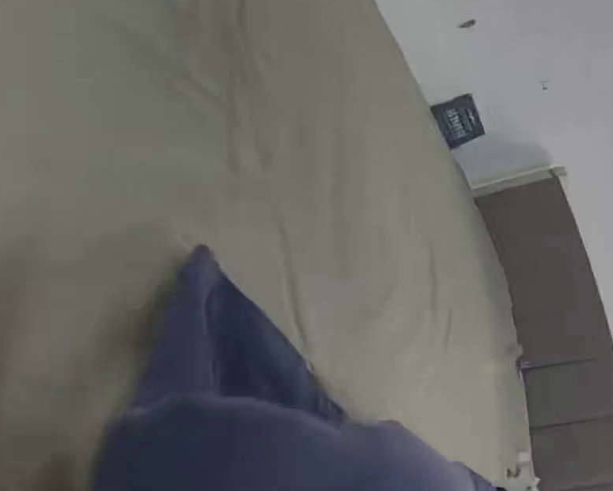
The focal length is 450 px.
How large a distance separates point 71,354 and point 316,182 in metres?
0.178

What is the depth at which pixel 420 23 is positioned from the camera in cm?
105.4

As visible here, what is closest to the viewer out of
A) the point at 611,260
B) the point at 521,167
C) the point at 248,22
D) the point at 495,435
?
the point at 248,22

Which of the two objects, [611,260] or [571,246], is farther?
[611,260]

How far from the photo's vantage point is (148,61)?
148 millimetres

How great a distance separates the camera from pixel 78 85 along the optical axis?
11.5 cm

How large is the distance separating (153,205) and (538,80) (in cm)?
133.3

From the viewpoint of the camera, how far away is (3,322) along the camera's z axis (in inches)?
3.01

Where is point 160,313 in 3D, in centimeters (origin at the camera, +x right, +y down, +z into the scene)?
(-3.9, 1.7, 11.6)

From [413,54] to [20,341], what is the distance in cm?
122.7

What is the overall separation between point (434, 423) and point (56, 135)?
12.79 inches

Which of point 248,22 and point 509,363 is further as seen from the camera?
point 509,363

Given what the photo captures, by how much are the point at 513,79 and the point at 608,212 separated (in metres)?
0.810

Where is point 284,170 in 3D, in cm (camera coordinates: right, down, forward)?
(-1.1, -3.7, 21.7)

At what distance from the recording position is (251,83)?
0.216 m

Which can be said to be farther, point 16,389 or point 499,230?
point 499,230

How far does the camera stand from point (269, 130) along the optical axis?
216 mm

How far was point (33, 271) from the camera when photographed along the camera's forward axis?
87 mm

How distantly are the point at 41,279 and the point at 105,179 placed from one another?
0.119ft

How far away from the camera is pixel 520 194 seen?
1.353m

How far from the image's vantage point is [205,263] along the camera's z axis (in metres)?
0.134

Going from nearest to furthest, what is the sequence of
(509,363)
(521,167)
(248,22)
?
(248,22), (509,363), (521,167)

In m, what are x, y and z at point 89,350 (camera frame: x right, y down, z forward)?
(-0.050, 0.021, 0.093)
